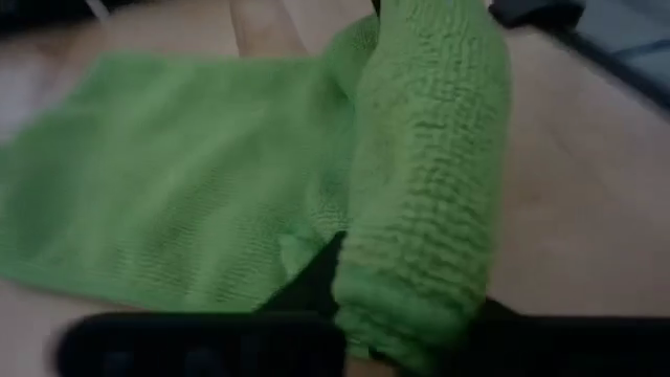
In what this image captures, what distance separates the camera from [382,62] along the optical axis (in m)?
0.094

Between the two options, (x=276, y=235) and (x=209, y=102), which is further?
(x=209, y=102)

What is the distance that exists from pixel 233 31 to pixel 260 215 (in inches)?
7.32

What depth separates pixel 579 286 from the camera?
4.56 inches

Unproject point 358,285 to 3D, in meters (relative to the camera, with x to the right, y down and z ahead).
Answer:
(0.004, 0.018, 0.064)

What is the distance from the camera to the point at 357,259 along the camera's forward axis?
6.7 cm

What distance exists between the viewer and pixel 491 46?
8.9 cm

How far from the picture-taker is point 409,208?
0.069 metres

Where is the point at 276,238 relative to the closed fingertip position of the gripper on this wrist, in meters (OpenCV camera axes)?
(-0.033, -0.001, 0.020)

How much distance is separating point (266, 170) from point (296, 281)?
0.088 metres

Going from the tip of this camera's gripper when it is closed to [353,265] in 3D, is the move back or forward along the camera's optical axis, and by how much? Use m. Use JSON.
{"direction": "back", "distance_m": 0.043}

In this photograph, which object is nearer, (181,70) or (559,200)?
(559,200)

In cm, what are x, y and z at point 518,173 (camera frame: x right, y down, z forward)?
(8.0, -0.8, 15.0)

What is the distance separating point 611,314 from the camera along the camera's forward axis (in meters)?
0.112

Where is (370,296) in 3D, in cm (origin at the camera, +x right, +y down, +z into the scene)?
(0.6, 2.0, 6.3)

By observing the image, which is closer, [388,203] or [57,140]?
[388,203]

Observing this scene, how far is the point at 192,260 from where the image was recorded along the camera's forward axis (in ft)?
0.422

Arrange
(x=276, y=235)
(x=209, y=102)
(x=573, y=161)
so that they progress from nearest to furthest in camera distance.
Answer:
(x=276, y=235) → (x=573, y=161) → (x=209, y=102)

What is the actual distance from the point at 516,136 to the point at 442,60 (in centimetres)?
10.0

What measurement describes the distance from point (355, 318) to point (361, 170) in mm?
42

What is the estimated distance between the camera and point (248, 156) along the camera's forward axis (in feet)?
0.513

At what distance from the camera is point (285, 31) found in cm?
25.1

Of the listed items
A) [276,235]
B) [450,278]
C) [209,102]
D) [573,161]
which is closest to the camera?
[450,278]

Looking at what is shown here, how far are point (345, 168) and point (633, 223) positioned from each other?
113 mm

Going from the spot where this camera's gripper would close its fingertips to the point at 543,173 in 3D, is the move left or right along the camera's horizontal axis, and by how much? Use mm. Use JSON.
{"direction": "right", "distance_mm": 81}

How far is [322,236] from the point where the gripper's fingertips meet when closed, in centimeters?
2.1

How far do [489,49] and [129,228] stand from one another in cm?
14.5
